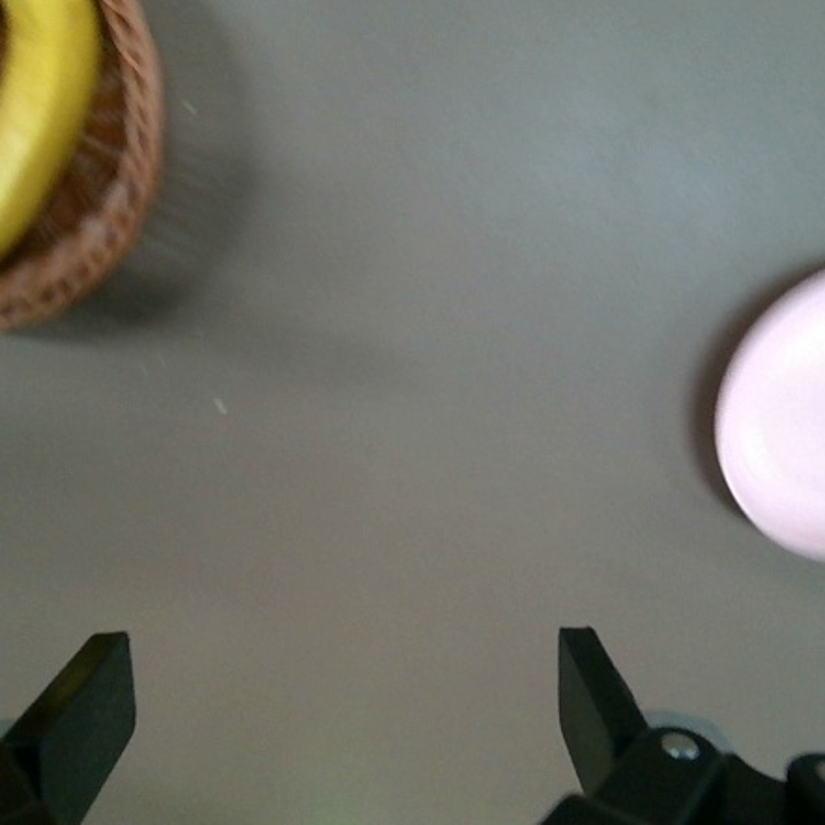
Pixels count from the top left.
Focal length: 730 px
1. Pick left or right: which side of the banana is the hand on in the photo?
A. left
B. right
B
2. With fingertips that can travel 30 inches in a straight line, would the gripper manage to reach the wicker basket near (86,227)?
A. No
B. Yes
B
